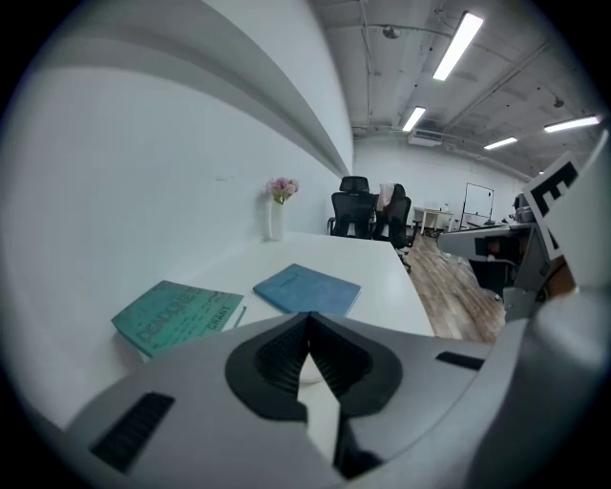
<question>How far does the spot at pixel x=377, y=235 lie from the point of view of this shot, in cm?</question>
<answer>Around 183.5 cm.</answer>
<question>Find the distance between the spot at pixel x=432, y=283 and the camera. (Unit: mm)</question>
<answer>Close to 1499 mm.</answer>
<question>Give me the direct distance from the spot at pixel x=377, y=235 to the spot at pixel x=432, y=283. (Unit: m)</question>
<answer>Looks like 0.996 m.</answer>
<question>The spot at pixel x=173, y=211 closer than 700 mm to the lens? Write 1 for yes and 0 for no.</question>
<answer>1</answer>
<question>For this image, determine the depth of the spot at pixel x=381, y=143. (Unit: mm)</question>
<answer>About 3991 mm from the camera.</answer>
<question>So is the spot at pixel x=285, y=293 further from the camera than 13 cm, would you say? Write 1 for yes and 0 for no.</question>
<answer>1</answer>
